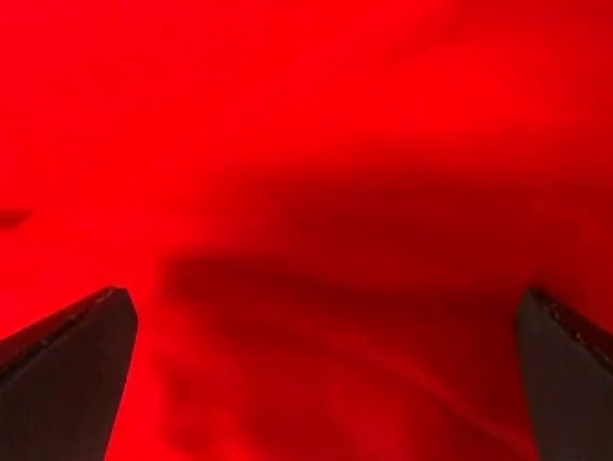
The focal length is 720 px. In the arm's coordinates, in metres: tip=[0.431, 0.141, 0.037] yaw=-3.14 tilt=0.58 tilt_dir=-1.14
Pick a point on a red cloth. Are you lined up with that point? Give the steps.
Red cloth: at (323, 63)
Going straight down, the gripper lands at: (351, 266)
Offset right in the picture: about -0.006 m
Offset up in the picture: about 0.047 m
Picture right, in the arm's axes = (cos(yaw), sin(yaw)) = (cos(-3.14), sin(-3.14)) = (-1.000, -0.002)
Picture up, in the arm's axes = (-sin(yaw), cos(yaw)) = (0.002, -1.000)
Move = offset right * picture right + offset up * picture up = -0.006 * (-1.000, -0.002) + 0.047 * (0.002, -1.000) = (0.006, -0.047) m
New position = tip + move = (0.431, 0.141) + (0.006, -0.047) = (0.437, 0.094) m
Length of the move = sqrt(0.006^2 + (-0.047)^2) = 0.047 m
Lined up (within 0.02 m)? 0.047 >= 0.02, so no
